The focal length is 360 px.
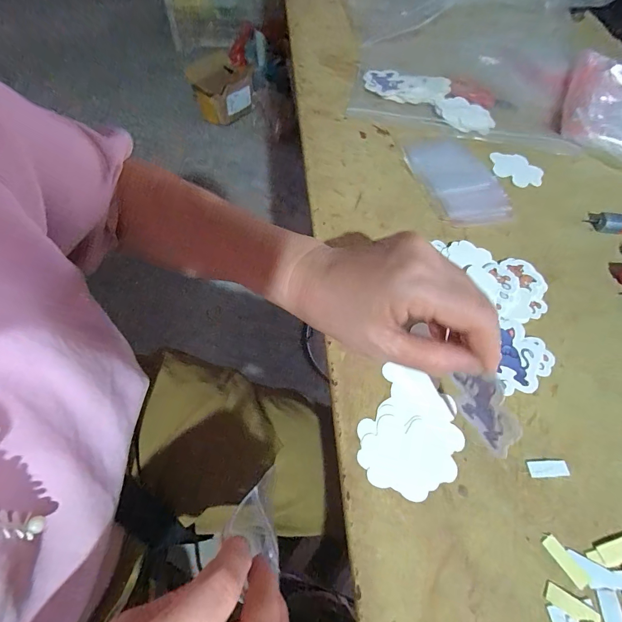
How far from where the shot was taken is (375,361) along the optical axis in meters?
0.29

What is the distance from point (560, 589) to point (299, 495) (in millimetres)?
187

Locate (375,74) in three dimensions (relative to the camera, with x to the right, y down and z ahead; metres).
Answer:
(0.088, -0.322, 0.482)

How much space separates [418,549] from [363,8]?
29.06 inches

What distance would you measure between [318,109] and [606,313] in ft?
1.27

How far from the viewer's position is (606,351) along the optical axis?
29.8cm

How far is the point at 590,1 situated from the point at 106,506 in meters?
0.98

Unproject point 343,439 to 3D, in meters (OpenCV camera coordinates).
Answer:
(0.024, 0.092, 0.255)

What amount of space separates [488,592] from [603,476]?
11.8 centimetres

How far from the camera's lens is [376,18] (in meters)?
0.56

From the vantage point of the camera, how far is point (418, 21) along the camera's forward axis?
53.1 centimetres

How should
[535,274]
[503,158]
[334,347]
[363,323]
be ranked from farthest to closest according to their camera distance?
[503,158], [535,274], [334,347], [363,323]

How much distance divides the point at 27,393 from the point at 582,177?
1.867ft

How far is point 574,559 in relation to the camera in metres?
0.22

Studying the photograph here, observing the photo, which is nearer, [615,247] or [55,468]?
[55,468]

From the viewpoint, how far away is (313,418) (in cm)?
34.0

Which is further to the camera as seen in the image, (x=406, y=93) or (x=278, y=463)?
(x=406, y=93)

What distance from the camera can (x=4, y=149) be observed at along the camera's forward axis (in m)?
0.20

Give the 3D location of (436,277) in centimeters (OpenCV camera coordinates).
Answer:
(6.4, -1.7, 18.2)

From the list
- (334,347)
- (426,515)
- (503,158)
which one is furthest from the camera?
(503,158)

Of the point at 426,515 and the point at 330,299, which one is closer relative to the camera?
the point at 330,299

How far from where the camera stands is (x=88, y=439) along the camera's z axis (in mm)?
257

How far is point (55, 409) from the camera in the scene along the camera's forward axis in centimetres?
23.4
